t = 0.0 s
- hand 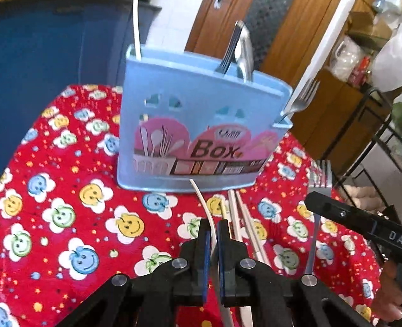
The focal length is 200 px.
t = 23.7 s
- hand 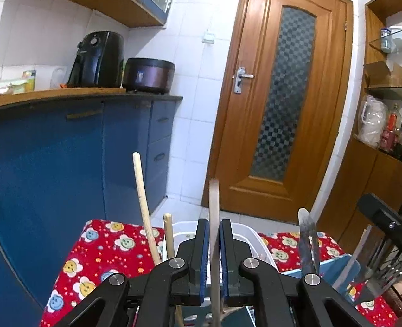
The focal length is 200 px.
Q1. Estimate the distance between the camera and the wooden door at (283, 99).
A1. approximately 1175 mm

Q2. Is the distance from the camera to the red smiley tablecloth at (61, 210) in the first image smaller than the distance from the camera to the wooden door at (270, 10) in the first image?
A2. yep

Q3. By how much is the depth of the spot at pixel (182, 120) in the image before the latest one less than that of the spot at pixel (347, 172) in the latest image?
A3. 822 mm

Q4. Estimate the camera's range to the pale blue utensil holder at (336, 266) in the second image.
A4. approximately 146 mm

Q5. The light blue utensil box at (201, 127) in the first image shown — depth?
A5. approximately 173 mm

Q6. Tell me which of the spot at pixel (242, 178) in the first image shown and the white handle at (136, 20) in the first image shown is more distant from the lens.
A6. the spot at pixel (242, 178) in the first image shown

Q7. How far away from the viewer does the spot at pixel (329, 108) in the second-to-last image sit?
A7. approximately 918 mm

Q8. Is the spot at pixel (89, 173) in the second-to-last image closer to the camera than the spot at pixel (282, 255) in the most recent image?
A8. yep

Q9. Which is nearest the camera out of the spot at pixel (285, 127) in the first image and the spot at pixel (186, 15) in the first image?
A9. the spot at pixel (285, 127) in the first image

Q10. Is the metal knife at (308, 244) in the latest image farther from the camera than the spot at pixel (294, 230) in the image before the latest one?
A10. nope

